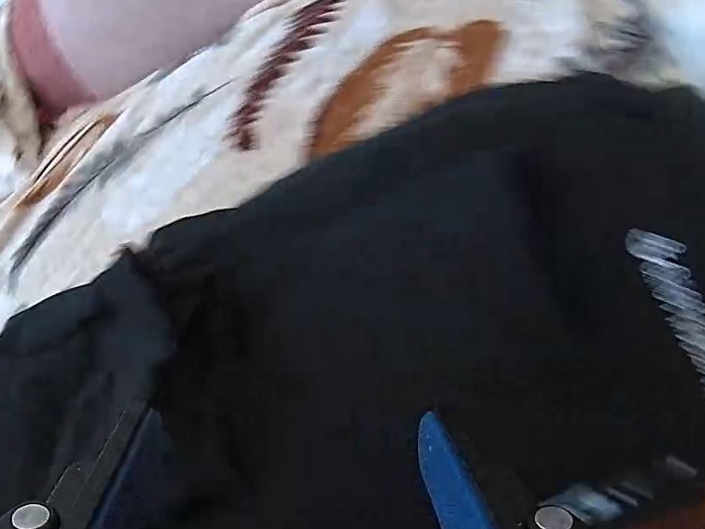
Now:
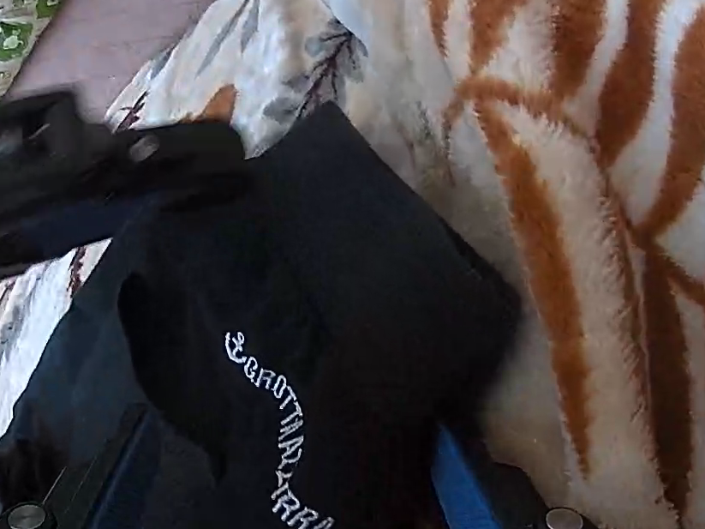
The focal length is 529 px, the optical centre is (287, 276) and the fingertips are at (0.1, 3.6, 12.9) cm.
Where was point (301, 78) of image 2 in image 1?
[596, 51]
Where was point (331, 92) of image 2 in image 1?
[628, 76]
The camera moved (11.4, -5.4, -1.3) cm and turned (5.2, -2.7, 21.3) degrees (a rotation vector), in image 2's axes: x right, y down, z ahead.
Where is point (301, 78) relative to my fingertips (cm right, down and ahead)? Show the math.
In image 1: (596, 51)
Lens distortion: too large to triangulate
Depth ≈ 24.0 cm
Right of the camera ≈ 0.6 cm
Down from the camera ≈ -9.5 cm
From the fingertips = (right, down, depth) - fingertips = (0.6, -9.5, 24.0) - (0.1, 3.6, 12.9) = (0.5, -13.1, 11.1) cm
Between the fingers? no
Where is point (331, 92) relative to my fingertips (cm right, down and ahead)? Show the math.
In image 1: (628, 76)
Lens distortion: too large to triangulate
Depth ≈ 22.1 cm
Right of the camera ≈ 1.9 cm
Down from the camera ≈ -8.1 cm
From the fingertips = (right, down, depth) - fingertips = (1.9, -8.1, 22.1) - (0.1, 3.6, 12.9) = (1.8, -11.7, 9.2) cm
Between the fingers? no
